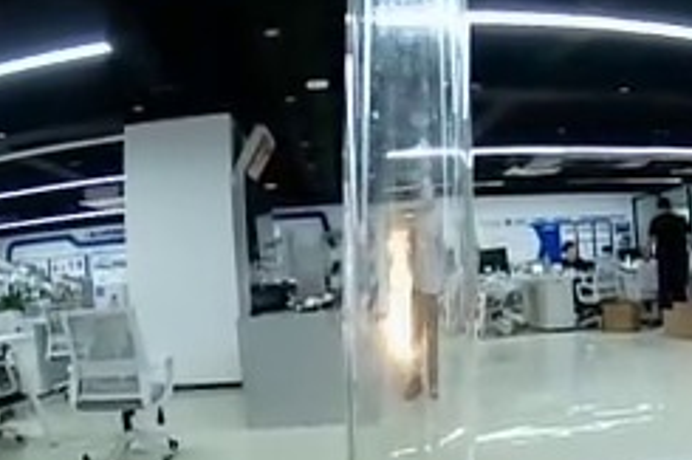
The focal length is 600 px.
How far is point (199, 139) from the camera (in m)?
4.717
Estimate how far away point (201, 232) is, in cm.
471.3
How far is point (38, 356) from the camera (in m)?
3.848
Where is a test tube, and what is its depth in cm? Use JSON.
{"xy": [408, 294], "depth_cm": 9.4}
